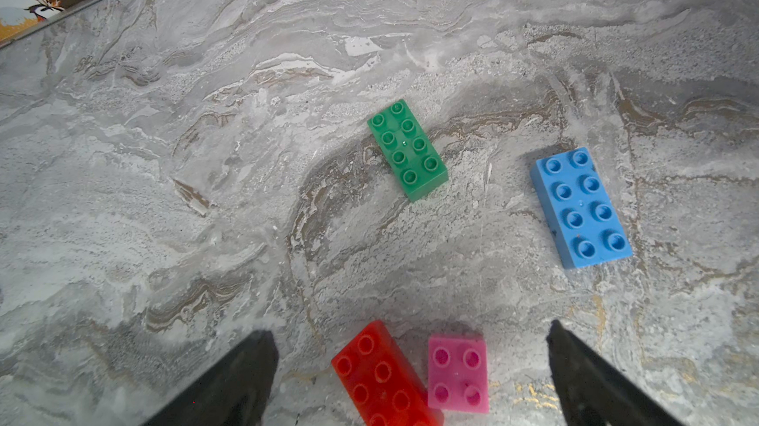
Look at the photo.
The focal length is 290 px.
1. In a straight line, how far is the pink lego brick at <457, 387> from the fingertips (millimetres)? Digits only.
83
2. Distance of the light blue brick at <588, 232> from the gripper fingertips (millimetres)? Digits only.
127
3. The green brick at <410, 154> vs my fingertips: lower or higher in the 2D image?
Higher
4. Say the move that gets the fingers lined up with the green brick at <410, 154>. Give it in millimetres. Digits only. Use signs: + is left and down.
(+1, -13)
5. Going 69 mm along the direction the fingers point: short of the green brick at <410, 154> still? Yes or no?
Yes
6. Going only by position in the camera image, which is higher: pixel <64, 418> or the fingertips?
The fingertips
